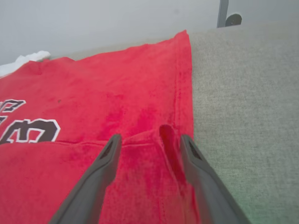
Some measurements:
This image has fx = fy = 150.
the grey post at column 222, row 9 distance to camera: 15 inches.
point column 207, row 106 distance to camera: 6 inches.
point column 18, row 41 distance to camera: 19 inches.
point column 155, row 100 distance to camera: 6 inches.
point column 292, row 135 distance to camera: 5 inches.
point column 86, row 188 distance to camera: 3 inches.
